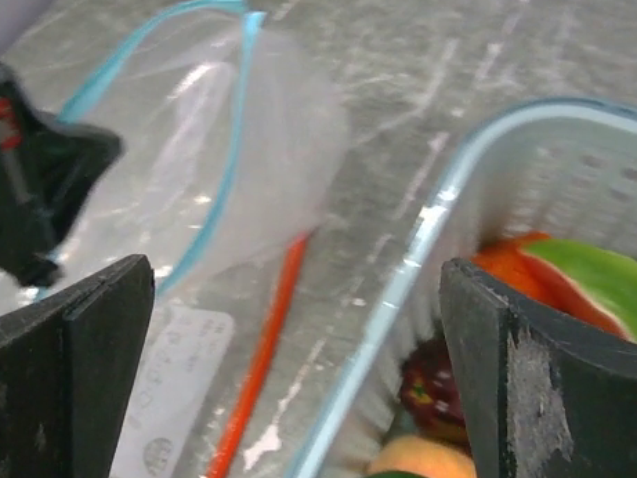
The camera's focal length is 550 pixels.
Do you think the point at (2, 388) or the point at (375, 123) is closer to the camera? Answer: the point at (2, 388)
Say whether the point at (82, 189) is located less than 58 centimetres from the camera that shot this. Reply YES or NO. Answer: YES
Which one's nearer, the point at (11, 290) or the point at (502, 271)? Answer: the point at (502, 271)
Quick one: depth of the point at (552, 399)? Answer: 8.7 centimetres
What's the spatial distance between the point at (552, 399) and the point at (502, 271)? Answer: 27.9 centimetres
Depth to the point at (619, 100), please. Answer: 47.6 centimetres
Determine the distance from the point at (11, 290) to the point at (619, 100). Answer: 57.8 centimetres
